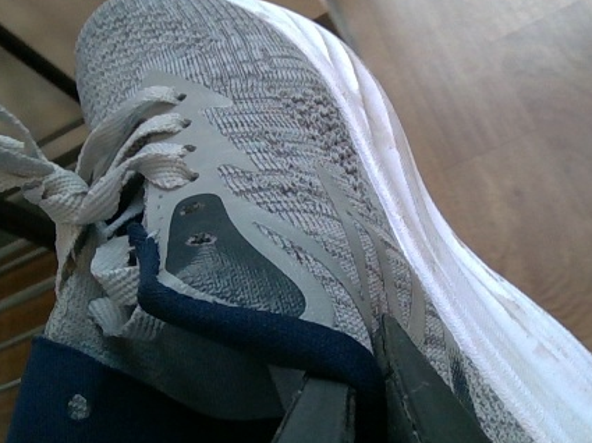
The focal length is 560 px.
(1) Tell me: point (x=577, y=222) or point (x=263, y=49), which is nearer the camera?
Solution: Point (x=263, y=49) is nearer.
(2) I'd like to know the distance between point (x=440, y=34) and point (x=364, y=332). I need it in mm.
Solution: They're about 707 mm apart.
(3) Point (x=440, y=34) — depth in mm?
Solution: The depth is 717 mm.
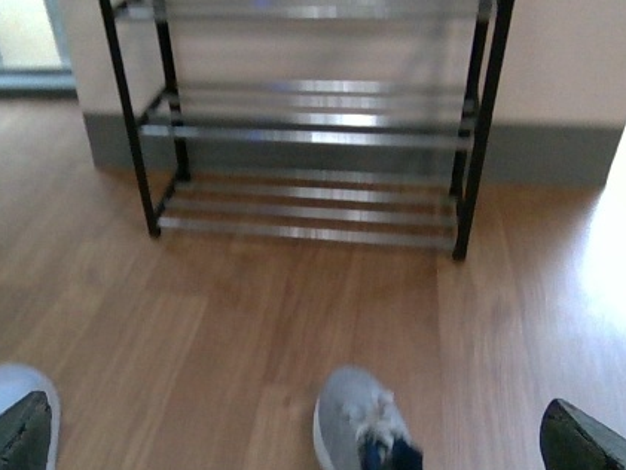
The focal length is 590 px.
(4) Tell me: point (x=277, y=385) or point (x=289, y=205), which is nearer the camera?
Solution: Point (x=277, y=385) is nearer.
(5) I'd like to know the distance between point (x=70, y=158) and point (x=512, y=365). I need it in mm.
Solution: They're about 964 mm apart.
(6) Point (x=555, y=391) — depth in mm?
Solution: The depth is 727 mm.
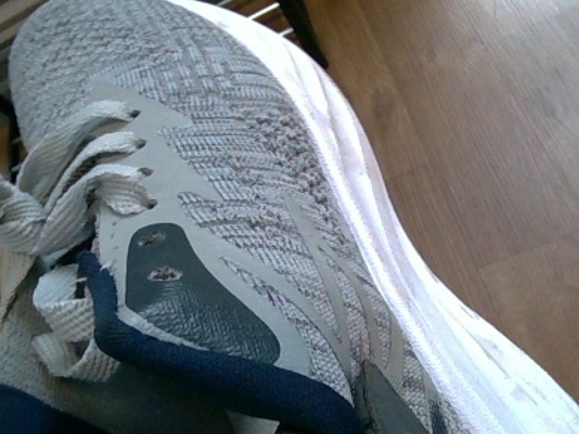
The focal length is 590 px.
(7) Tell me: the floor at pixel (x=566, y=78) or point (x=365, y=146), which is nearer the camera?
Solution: Point (x=365, y=146) is nearer.
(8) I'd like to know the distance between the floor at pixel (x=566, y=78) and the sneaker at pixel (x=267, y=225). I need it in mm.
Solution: They're about 615 mm apart.
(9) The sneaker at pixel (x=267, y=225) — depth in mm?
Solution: The depth is 119 mm.
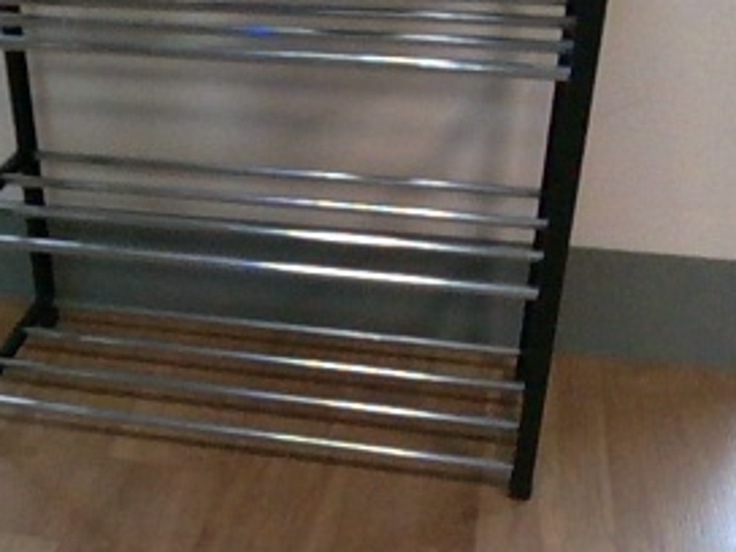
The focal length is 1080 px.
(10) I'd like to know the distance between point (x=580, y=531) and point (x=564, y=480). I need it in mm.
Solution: They're about 64 mm apart.
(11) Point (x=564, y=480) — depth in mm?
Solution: The depth is 963 mm.
